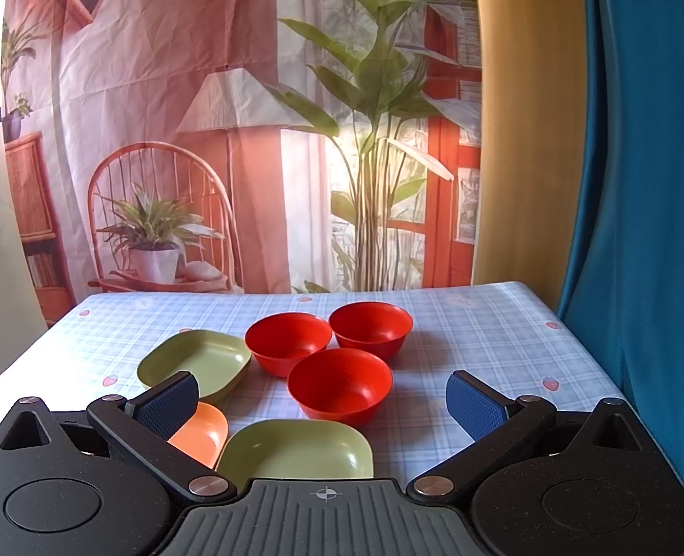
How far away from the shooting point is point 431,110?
0.691 m

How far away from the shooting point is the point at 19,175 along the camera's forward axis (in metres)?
0.808

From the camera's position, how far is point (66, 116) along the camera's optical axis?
73.7cm

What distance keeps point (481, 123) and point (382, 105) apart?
7.91 inches

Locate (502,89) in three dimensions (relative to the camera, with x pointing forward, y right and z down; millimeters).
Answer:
(712, 353, -408)

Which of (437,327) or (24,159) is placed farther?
(24,159)

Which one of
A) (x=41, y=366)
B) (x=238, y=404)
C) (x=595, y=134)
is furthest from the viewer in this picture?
(x=595, y=134)

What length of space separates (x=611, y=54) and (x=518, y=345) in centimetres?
47.2

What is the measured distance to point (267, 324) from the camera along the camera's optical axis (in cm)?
57.2

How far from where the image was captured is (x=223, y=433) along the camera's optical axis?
38.4 cm

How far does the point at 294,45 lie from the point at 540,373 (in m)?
0.726

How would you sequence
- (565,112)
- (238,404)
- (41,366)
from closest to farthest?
(238,404) → (41,366) → (565,112)

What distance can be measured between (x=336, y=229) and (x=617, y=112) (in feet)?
1.946

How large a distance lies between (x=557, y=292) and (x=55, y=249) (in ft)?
4.557

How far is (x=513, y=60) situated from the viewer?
2.259 feet

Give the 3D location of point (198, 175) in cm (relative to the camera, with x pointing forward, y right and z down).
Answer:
(78.5, -31.3, -22.6)

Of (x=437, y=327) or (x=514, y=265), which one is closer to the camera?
(x=437, y=327)

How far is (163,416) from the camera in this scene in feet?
0.321

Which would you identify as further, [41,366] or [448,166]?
[448,166]

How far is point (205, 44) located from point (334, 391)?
0.715 metres

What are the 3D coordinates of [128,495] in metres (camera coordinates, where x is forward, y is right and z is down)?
(0.048, -0.034, 0.035)

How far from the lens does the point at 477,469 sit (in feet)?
0.202

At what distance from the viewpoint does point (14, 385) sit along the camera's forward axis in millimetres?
453
